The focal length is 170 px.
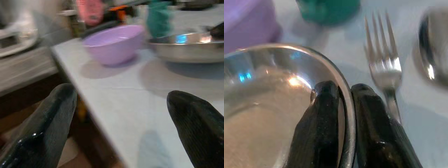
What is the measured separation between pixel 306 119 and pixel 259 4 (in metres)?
0.151

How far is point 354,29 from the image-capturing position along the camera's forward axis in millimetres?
173

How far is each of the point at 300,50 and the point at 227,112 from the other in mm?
94

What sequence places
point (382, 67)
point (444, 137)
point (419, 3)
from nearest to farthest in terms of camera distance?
point (444, 137), point (382, 67), point (419, 3)

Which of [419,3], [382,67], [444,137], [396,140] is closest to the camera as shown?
[396,140]

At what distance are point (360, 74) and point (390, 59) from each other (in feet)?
0.087

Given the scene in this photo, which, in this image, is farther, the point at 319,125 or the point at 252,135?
the point at 252,135

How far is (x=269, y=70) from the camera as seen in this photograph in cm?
15.7

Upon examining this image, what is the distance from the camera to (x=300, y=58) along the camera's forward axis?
13.6 centimetres

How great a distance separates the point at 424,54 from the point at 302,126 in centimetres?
10.5

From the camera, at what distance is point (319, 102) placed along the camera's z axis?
0.078 metres

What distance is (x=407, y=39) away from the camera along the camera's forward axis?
0.453 feet

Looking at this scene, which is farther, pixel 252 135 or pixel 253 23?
pixel 253 23

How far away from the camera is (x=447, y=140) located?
3.76 inches

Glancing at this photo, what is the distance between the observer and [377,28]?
6.37 inches

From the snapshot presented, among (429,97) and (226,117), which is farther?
(226,117)

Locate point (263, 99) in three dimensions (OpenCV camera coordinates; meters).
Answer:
(-0.067, 0.014, 0.152)

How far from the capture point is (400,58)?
13.2cm

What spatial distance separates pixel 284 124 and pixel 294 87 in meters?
0.032

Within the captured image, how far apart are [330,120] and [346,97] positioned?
1.04 inches

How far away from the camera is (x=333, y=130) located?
6.5 cm

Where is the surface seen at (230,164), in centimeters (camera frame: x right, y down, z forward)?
(-7.8, 6.0, 12.4)

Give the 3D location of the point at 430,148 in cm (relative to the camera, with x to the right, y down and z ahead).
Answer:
(5.2, 3.5, 9.6)
